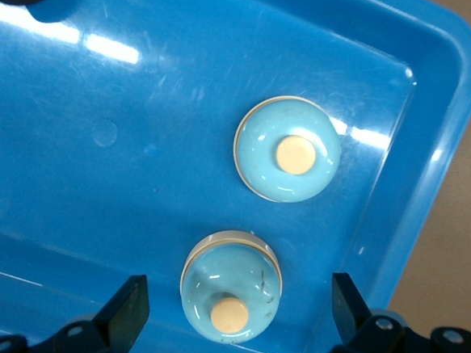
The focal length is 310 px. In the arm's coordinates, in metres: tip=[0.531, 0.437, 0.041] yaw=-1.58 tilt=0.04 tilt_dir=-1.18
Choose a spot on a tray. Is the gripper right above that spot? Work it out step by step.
Tray: pixel (137, 74)
Where the gripper would land: (240, 271)
Error right in the image: about -0.061 m
Error up in the image: about 0.111 m
Image right, in the arm's axes = (cos(yaw), sin(yaw)) = (cos(-1.58), sin(-1.58)) = (-0.009, -1.000)
Image up, in the arm's axes = (-sin(yaw), cos(yaw)) = (1.000, -0.009)
Move = error right * image right + error up * image up = -0.061 * (-0.009, -1.000) + 0.111 * (1.000, -0.009) = (0.112, 0.060) m
Goal = tip + move = (0.531, 0.437) + (0.112, 0.060) = (0.643, 0.497) m
Distance to move = sqrt(0.112^2 + 0.060^2) = 0.127 m
Lined up (within 0.02 m)? 0.127 >= 0.02, so no
